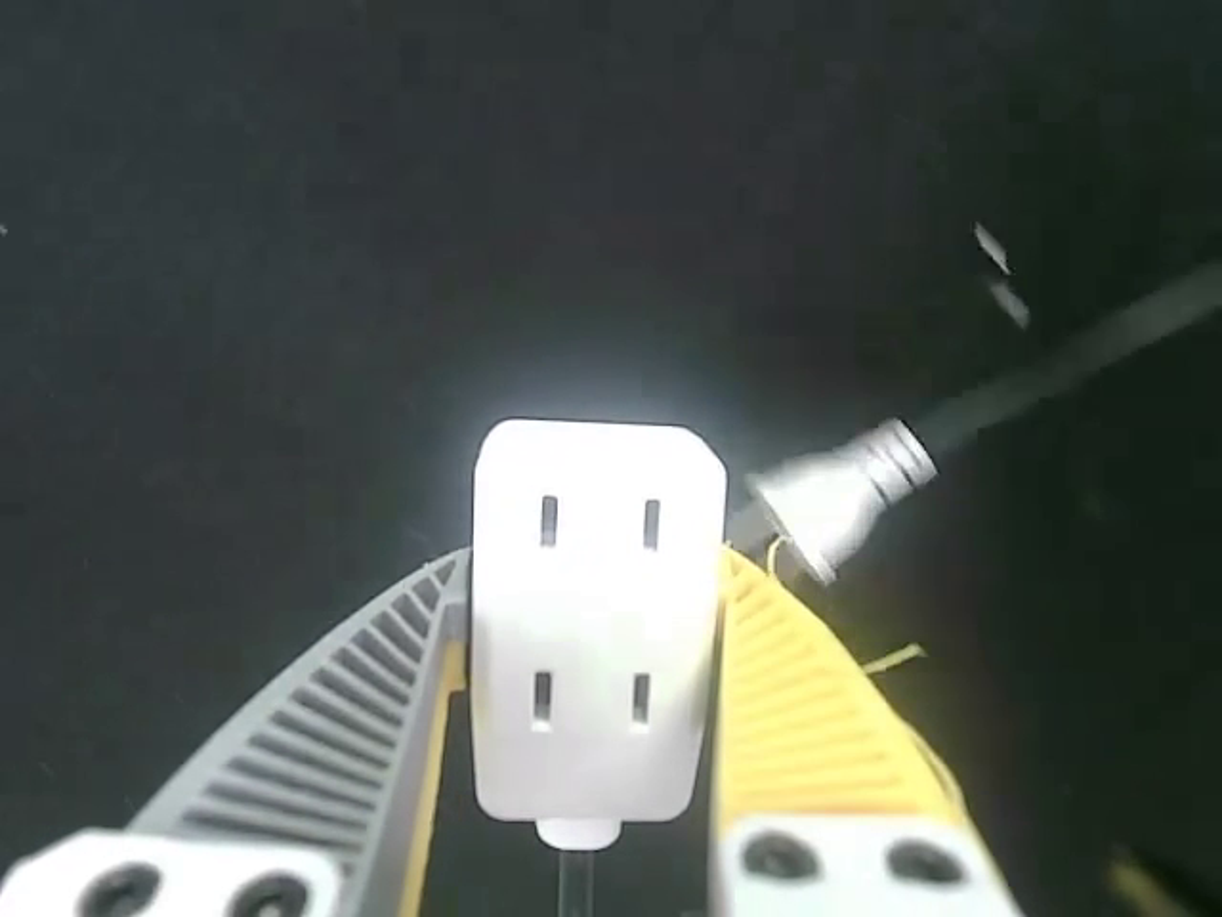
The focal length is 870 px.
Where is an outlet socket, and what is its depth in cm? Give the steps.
Position in the image: (596, 640)
Edge pixels: (580, 851), (603, 423)
Span in the image = √((603 - 580)² + (851 - 423)²) = 429 px
Real span ≈ 6.3 cm
Depth = focal length · real span / span in the image = 870 · 6.3 / 429 = 12.8 cm
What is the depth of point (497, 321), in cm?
19.1
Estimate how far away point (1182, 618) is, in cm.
21.2
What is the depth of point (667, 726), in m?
0.119
